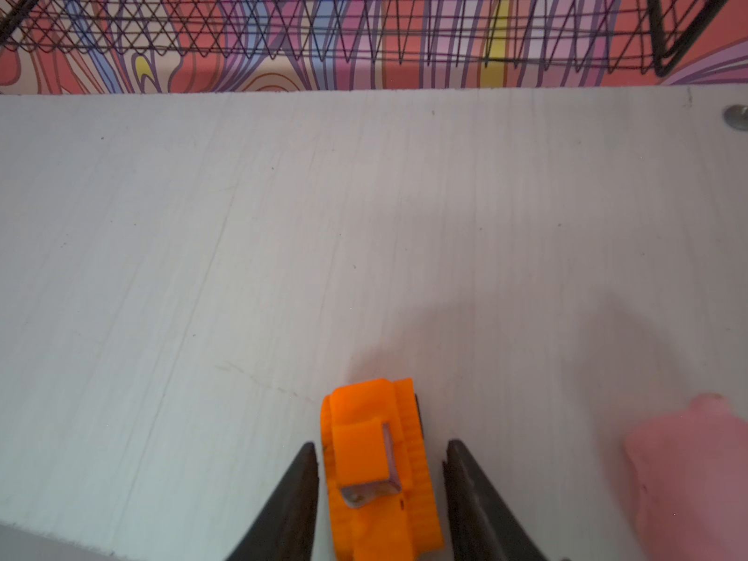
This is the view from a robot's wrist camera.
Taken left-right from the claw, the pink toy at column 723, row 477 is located 0.08 m to the right.
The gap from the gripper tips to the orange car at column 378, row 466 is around 0.03 m.
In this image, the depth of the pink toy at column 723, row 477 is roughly 0.07 m.
